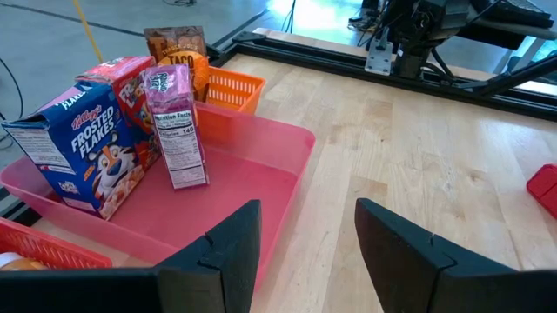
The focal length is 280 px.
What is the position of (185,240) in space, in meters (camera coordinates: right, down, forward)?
(-0.096, 0.082, 0.284)

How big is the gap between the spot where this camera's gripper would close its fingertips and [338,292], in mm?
186

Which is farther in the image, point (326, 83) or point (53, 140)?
point (326, 83)

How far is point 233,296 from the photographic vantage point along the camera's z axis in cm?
6.8

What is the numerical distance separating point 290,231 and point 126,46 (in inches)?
113.38

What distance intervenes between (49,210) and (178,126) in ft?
0.462

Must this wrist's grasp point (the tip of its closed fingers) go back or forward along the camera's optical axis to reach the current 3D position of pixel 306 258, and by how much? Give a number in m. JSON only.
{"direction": "forward", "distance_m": 0.171}

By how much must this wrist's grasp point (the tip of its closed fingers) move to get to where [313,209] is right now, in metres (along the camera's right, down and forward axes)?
(0.028, 0.038, 0.216)

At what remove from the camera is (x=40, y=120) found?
0.704 ft

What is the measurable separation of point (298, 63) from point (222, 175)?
0.347m

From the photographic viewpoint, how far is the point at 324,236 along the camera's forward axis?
0.300 metres

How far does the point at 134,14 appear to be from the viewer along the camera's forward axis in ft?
10.475

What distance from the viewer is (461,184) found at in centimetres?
37.3

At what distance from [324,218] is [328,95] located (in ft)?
0.910

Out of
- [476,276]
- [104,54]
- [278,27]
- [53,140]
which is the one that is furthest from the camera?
[278,27]

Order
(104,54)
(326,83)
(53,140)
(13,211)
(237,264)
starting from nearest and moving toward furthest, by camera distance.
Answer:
(237,264) < (53,140) < (13,211) < (326,83) < (104,54)

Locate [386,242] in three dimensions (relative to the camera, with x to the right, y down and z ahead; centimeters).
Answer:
(3.0, 2.3, 8.0)

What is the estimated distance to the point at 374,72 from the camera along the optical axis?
563mm

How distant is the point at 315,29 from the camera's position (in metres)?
3.224

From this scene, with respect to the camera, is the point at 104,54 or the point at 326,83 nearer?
the point at 326,83

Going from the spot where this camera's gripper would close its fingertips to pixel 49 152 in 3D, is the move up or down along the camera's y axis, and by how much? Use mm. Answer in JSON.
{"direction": "up", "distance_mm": 25}

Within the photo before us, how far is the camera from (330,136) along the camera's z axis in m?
0.429

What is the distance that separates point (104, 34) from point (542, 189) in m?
3.377

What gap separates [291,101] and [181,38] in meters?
0.200

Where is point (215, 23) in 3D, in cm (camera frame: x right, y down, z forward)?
(-73.2, -151.8, 313.8)

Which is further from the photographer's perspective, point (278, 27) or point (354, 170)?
point (278, 27)

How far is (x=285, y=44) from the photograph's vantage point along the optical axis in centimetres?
63.1
